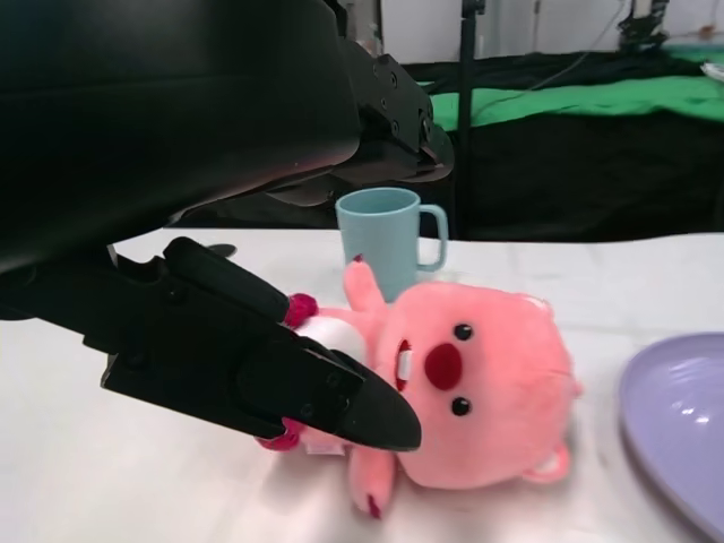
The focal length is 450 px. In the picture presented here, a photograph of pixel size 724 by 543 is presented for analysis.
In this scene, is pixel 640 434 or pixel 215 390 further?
pixel 640 434

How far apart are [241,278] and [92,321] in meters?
0.033

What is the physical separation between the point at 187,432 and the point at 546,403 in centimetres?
22.1

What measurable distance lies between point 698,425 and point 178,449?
1.091 ft

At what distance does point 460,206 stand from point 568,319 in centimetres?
48.6

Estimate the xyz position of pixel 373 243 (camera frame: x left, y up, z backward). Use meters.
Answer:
(-0.005, 0.025, -0.403)

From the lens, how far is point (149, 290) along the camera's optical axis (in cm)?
8.1

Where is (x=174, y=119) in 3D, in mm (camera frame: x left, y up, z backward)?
(25, 20, -59)

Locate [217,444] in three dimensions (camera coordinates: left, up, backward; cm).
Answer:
(9.5, -10.9, -28.1)

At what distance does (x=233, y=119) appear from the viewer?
6.4 cm

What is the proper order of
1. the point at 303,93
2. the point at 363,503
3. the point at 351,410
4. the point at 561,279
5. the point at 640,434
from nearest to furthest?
the point at 303,93, the point at 351,410, the point at 363,503, the point at 640,434, the point at 561,279

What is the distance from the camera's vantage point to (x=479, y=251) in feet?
1.737

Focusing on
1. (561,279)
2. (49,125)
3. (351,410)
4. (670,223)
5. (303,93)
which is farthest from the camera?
(670,223)

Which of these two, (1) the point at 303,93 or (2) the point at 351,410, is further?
(2) the point at 351,410

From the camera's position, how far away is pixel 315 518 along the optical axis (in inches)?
9.31

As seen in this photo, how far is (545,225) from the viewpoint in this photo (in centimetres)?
81.3

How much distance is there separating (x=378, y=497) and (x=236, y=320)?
175 mm

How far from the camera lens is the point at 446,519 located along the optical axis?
24.6cm

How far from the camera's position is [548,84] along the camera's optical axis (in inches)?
34.31

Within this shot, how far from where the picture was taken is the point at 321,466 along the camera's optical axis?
0.876ft

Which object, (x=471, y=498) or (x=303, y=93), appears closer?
(x=303, y=93)

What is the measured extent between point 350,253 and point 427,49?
1.524 metres

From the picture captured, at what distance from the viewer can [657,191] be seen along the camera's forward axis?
0.755 m
